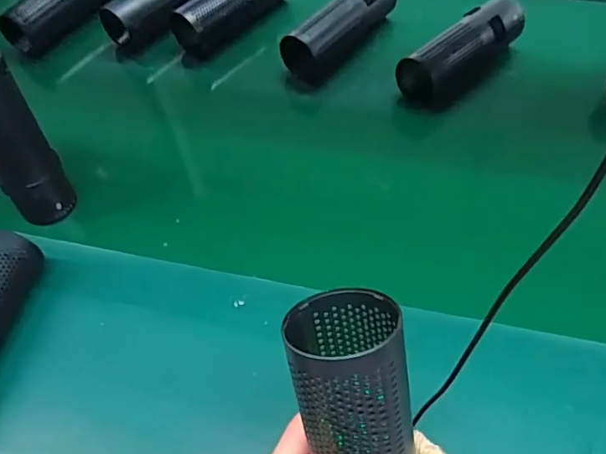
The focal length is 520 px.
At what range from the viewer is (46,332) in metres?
0.44

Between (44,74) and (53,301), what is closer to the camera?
(53,301)

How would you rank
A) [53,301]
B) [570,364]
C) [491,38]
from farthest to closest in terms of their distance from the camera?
[491,38] > [53,301] > [570,364]

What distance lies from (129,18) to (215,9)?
4.34 inches

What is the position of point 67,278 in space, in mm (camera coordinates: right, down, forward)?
(-206, 47, 463)

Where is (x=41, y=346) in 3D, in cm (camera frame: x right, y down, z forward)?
(-21.6, 10.0, 43.3)

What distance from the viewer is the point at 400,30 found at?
70.5 centimetres

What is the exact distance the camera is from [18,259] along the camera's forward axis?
45.5 cm

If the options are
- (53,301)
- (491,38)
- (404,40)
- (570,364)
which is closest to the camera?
(570,364)

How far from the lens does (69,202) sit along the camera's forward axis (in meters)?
0.53

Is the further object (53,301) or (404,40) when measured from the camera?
(404,40)

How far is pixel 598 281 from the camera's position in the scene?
0.66m

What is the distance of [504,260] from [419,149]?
190 mm

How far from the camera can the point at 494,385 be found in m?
0.38

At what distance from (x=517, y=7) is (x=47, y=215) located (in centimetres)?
56.3

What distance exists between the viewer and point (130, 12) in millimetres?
684

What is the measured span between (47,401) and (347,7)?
53.2cm

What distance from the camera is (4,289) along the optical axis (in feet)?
1.45

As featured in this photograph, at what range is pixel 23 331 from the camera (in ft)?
1.43

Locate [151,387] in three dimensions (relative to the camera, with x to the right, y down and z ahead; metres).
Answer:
(-0.122, 0.131, 0.416)

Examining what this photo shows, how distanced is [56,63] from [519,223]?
2.180ft

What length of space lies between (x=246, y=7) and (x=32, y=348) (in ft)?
1.59

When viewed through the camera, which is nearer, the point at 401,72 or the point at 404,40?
the point at 401,72
